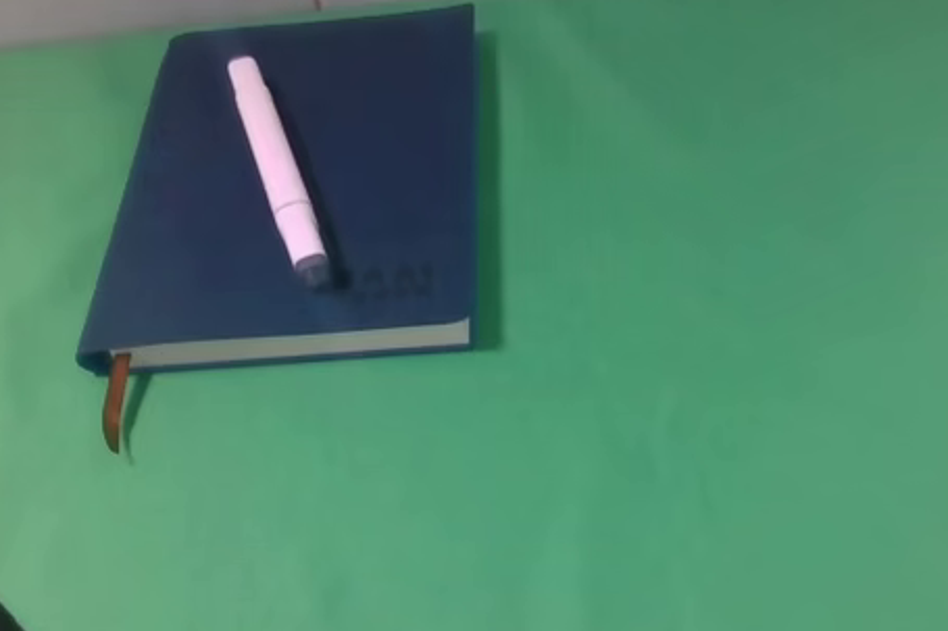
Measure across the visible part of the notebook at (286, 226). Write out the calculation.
Physical span ~ 15.9 cm
Endpoints: (110, 245), (479, 207)
Apparent span = sqrt((479 - 110)**2 + (245 - 207)**2) = 371 px
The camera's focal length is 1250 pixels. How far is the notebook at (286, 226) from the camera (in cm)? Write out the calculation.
Depth = focal length * physical span / apparent span = 1250 * 15.9 / 371 = 53.6 cm
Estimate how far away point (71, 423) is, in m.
0.493
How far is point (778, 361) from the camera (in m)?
0.473
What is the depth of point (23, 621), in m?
0.433
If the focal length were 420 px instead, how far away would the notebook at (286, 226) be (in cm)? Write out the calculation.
Depth = focal length * physical span / apparent span = 420 * 15.9 / 371 = 18.0 cm
